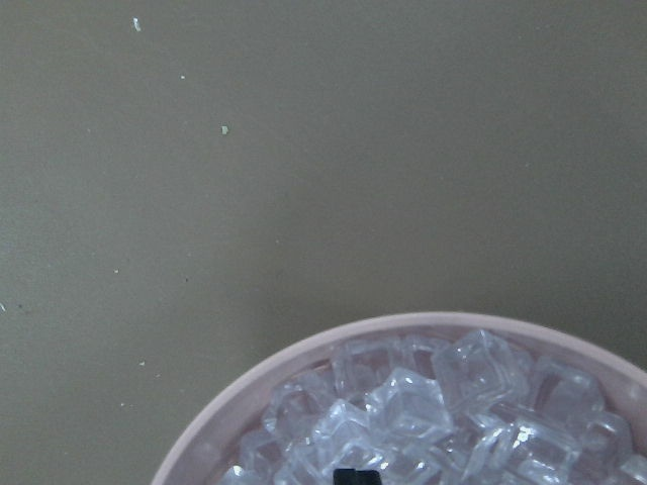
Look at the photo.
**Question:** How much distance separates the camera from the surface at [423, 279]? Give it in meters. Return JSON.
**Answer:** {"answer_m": 0.231}

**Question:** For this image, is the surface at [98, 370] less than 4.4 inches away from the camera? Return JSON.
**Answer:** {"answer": false}

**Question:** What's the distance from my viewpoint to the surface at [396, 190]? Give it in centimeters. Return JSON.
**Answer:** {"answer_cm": 23.1}

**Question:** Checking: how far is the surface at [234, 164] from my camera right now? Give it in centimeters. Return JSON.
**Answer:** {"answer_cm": 23.9}

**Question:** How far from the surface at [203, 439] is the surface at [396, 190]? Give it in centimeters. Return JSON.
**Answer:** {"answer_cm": 14.1}

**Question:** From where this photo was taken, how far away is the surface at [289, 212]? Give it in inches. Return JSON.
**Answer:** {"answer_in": 9.3}

